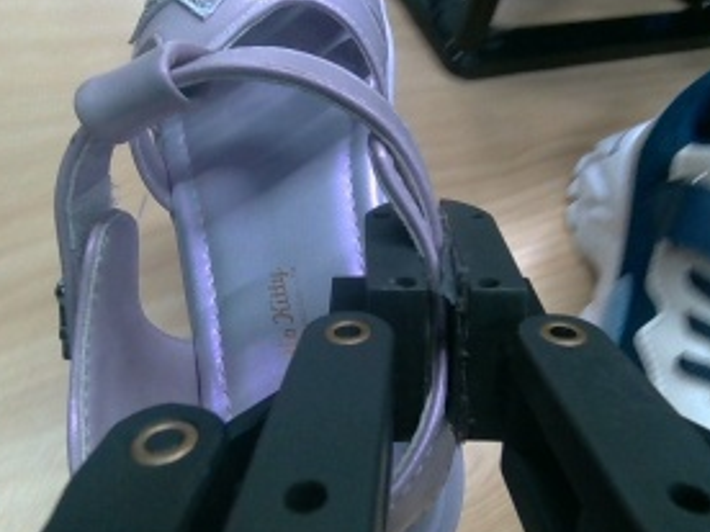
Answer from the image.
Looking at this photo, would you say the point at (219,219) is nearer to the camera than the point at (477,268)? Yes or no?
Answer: No
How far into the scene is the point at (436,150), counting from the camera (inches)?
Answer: It's 10.9 inches away.
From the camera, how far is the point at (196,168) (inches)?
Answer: The point at (196,168) sits about 5.1 inches away.
